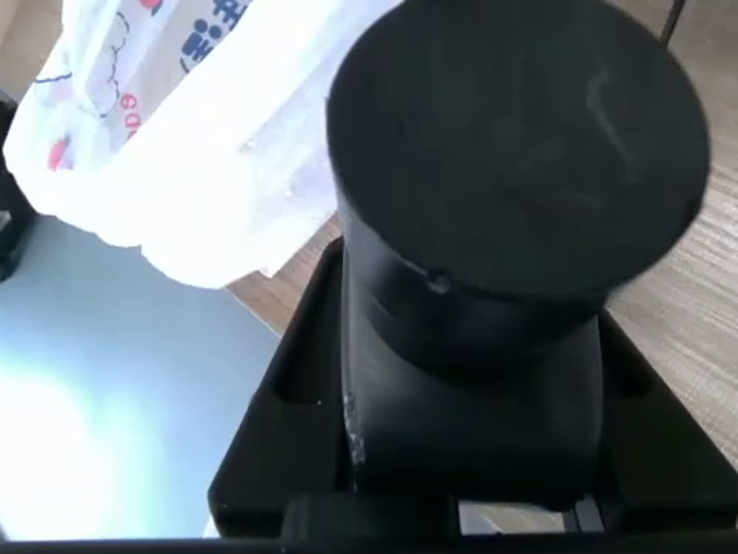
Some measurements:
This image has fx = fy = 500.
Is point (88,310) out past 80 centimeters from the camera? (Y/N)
Y
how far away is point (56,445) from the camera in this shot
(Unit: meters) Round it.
1.58 meters
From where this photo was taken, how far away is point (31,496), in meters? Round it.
1.62 meters
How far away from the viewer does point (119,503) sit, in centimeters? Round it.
141 centimeters
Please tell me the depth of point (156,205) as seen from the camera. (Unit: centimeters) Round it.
30 centimeters
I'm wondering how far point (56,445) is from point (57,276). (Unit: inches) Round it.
21 inches
